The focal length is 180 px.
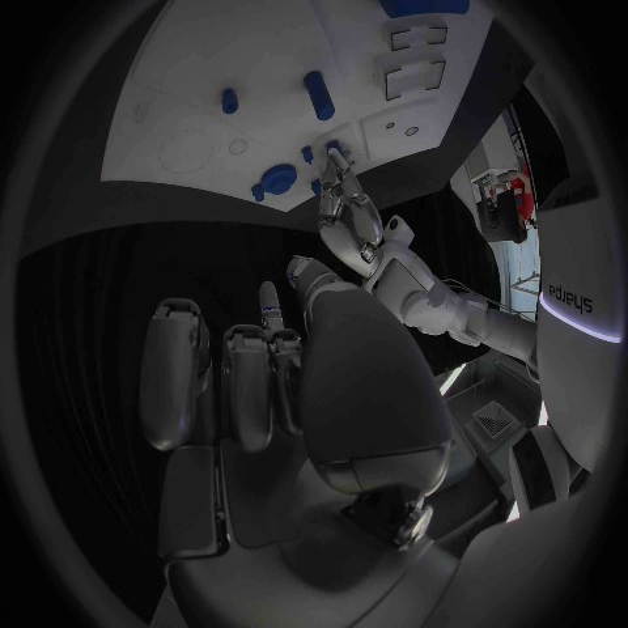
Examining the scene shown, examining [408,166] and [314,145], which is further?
[408,166]

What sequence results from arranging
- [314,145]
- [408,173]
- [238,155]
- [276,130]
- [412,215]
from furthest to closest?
1. [412,215]
2. [408,173]
3. [314,145]
4. [238,155]
5. [276,130]

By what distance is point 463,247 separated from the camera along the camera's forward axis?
105.2 centimetres

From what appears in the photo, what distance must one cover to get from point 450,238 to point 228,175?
1519mm

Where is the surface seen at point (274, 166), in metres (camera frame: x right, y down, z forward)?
(-0.057, -0.188, 0.240)

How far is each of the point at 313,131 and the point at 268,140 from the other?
0.06 metres

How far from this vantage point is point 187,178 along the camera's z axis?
0.18m

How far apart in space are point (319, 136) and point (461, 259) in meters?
1.49

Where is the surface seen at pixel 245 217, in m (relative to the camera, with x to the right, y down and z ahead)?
(-0.160, -0.192, 0.395)

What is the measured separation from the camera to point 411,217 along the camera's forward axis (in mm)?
1062

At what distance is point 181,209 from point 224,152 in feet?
0.45

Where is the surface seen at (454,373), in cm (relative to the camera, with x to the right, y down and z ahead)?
(158.8, 52.4, 149.5)

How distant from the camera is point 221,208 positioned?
30.4cm

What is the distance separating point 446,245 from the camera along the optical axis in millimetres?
1073

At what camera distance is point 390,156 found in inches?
11.06

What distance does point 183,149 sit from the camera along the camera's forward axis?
13.2 cm

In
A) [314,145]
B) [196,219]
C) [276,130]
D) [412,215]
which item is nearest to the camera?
[276,130]

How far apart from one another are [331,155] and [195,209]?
24.8 centimetres

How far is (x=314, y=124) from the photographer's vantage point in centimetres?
17.7

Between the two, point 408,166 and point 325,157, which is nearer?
point 325,157

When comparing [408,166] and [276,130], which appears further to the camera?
[408,166]

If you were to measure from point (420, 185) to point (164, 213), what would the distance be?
720mm

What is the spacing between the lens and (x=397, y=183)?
446 millimetres
